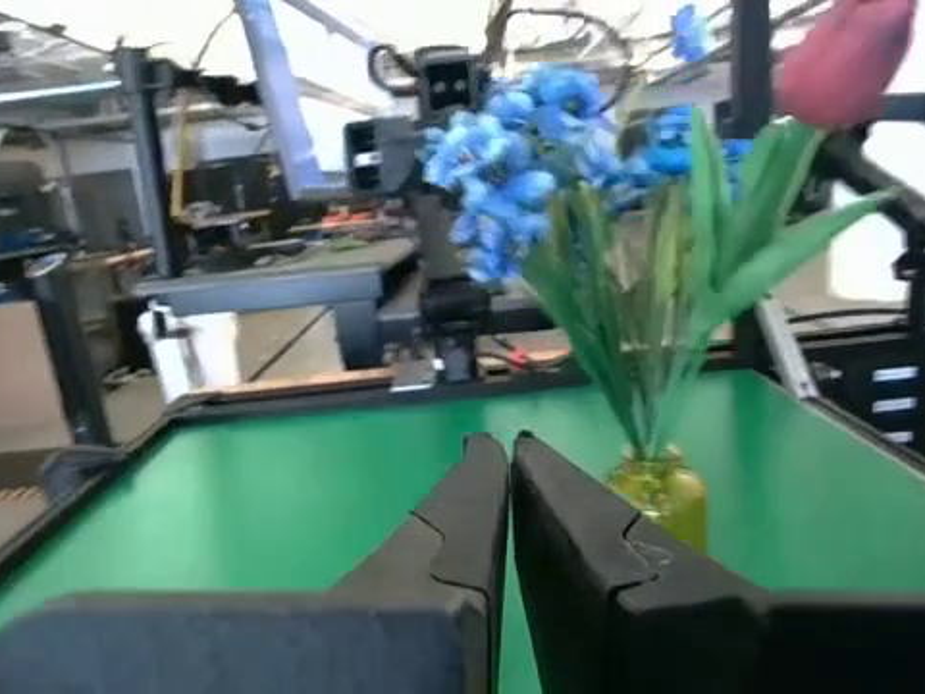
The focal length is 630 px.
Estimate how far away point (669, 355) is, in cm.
33.0
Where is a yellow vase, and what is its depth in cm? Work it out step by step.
Location: (663, 490)
Endpoints: (626, 455), (706, 519)
Span in pixels = √((706 - 626)² + (519 - 455)²) = 102 px
Actual span ≈ 5.8 cm
Depth = focal length × actual span / span in pixels = 630 × 5.8 / 102 = 35.8 cm
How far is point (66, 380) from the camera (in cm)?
231.0
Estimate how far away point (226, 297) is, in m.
1.078
